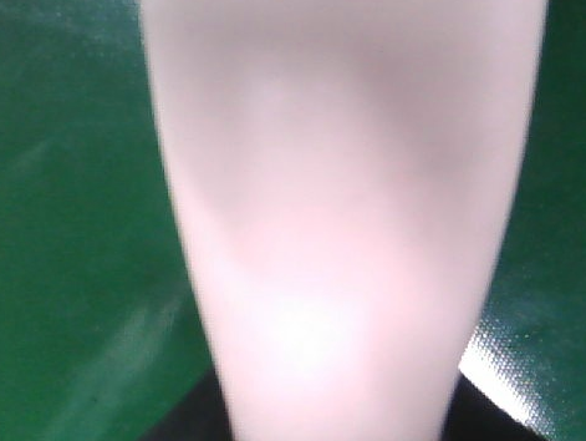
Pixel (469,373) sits 0.155m from the camera.
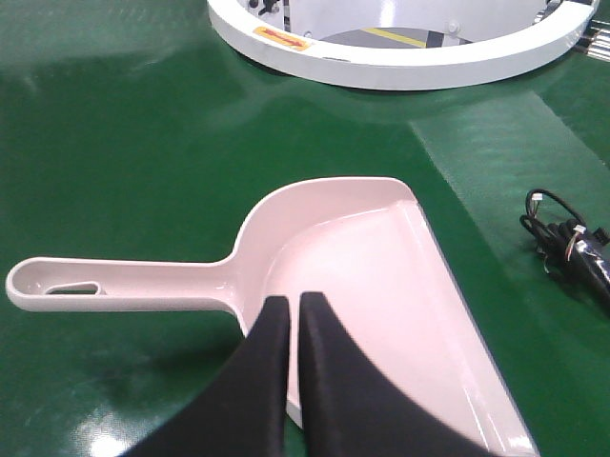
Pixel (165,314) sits 0.357m from the camera.
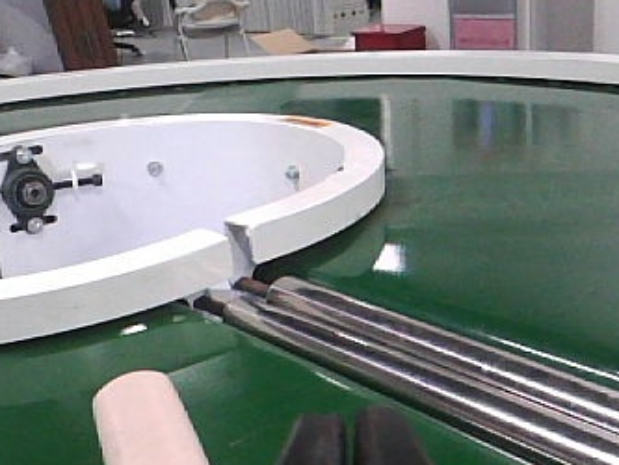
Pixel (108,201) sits 1.185m from the camera.
